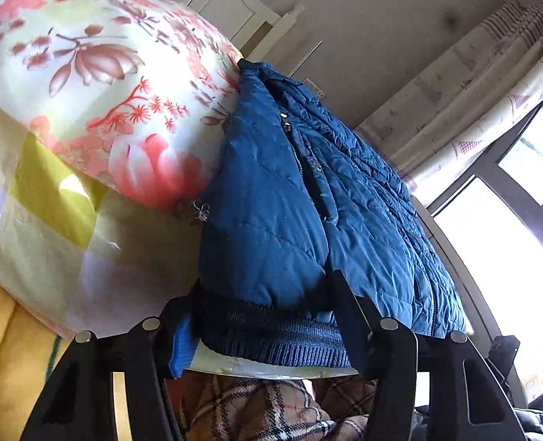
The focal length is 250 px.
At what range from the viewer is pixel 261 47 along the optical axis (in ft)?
3.437

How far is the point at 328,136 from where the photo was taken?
366 mm

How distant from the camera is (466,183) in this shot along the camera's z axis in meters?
1.037

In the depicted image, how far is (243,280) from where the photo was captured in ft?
0.310

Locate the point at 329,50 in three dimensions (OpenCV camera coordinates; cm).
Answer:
(32.4, -94.3, 109.2)

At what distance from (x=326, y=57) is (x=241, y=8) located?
542 millimetres

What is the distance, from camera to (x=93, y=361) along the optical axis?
5.2 centimetres

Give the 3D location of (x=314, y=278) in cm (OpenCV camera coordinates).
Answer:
(2.0, 2.7, 11.1)

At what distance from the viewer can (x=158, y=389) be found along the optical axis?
1.90 inches

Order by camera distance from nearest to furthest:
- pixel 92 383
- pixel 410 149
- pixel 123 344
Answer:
1. pixel 92 383
2. pixel 123 344
3. pixel 410 149

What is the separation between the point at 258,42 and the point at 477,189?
1453 millimetres

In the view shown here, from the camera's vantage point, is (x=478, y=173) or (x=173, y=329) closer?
(x=173, y=329)

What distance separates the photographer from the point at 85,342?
58 millimetres

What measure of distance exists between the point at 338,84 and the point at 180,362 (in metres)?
1.483

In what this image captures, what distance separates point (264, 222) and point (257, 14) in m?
1.355

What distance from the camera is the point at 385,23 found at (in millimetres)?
950

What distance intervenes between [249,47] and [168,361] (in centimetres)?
137.8

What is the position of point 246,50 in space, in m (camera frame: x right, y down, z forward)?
(-0.130, -0.898, 1.062)

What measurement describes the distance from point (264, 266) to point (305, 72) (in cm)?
138.4

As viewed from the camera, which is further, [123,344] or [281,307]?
[281,307]

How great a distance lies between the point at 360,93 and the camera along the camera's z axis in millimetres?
1251

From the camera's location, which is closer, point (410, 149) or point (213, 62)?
point (213, 62)

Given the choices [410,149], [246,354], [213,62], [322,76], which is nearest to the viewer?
[246,354]
